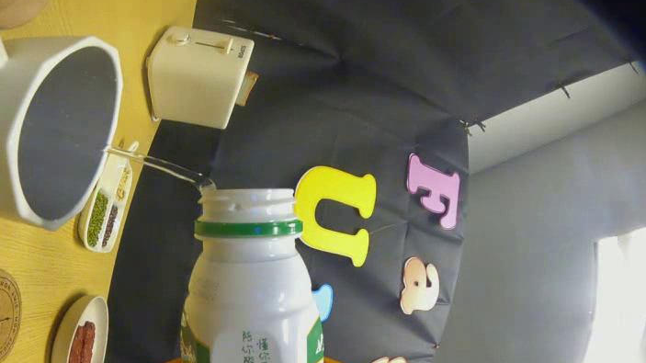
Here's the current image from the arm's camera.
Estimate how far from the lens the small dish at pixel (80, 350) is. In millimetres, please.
Looks like 250 mm.
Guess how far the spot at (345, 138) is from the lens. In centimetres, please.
Looks like 107.4 cm.
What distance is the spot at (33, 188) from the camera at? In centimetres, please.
Close to 7.5 cm.
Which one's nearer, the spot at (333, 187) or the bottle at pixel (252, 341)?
The bottle at pixel (252, 341) is nearer.
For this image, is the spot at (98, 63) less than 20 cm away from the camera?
Yep
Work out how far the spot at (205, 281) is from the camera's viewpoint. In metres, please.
0.090 m from the camera.
